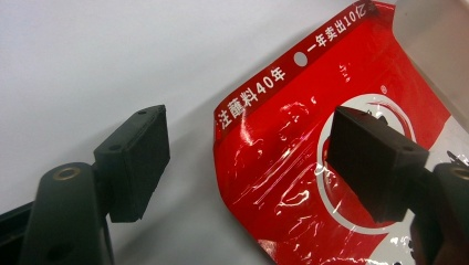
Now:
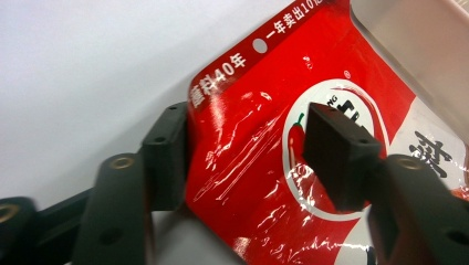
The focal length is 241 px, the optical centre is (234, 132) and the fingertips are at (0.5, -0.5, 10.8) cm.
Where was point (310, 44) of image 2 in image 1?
[349, 57]
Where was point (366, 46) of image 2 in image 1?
[405, 61]
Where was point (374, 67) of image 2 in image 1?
[411, 83]
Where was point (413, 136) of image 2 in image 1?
[445, 156]
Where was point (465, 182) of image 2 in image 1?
out of view
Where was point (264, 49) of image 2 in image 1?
[305, 62]
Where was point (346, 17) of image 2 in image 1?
[388, 30]
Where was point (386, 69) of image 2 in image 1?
[423, 85]
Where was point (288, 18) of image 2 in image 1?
[329, 31]
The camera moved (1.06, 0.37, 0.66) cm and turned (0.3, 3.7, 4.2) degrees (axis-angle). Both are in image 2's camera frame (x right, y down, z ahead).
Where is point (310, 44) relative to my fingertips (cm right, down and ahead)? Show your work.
Same point in image 1: (349, 57)
Lens distortion: small
Without the rotation = (349, 57) rotated by (-0.3, -3.7, -4.2) degrees = (325, 53)
Shift in x = 325 - 310 = 15 px
Pixels from centre = 325 - 234 = 91 px
Depth = (focal length * move right - pixels from centre * move ahead) / shift = (241 * 1.06 - 91 * 0.66) / 15 = (255.46 - 60.06) / 15 = 195.4 / 15 = 13.0 cm
Right of the camera = (x - centre x) * depth / focal length = (310 - 234) * 13.0 / 241 = 4.1 cm
Down from the camera = (y - centre y) * depth / focal length = (44 - 132) * 13.0 / 241 = -4.7 cm
From the fingertips = (right, down, depth) - fingertips = (4.1, -4.7, 13.0) - (0.5, -0.5, 10.8) = (3.6, -4.2, 2.2) cm
Between the fingers? no
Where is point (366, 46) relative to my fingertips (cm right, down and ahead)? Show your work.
Same point in image 1: (405, 61)
Lens distortion: small
Without the rotation = (405, 61) rotated by (-0.3, -3.7, -4.2) degrees = (377, 54)
Shift in x = 377 - 366 = 11 px
Pixels from centre = 377 - 234 = 143 px
Depth = (focal length * move right - pixels from centre * move ahead) / shift = (241 * 1.06 - 143 * 0.66) / 11 = (255.46 - 94.38) / 11 = 161.08 / 11 = 14.6 cm
Right of the camera = (x - centre x) * depth / focal length = (366 - 234) * 14.6 / 241 = 8.0 cm
Down from the camera = (y - centre y) * depth / focal length = (46 - 132) * 14.6 / 241 = -5.2 cm
From the fingertips = (right, down, depth) - fingertips = (8.0, -5.2, 14.6) - (0.5, -0.5, 10.8) = (7.5, -4.7, 3.8) cm
Between the fingers? no
